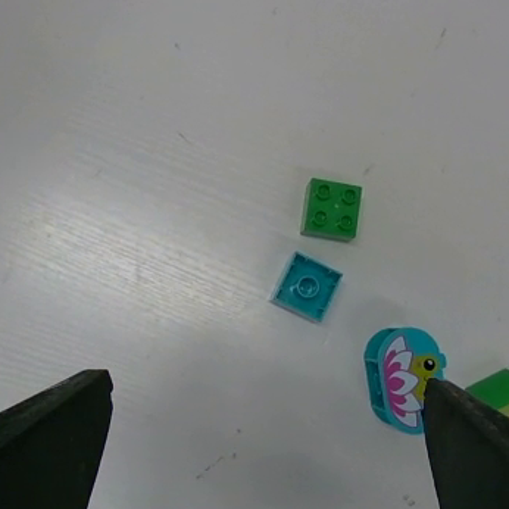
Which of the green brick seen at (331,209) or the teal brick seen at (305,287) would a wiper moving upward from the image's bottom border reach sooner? The teal brick
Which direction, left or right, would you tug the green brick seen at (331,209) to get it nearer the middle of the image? Left
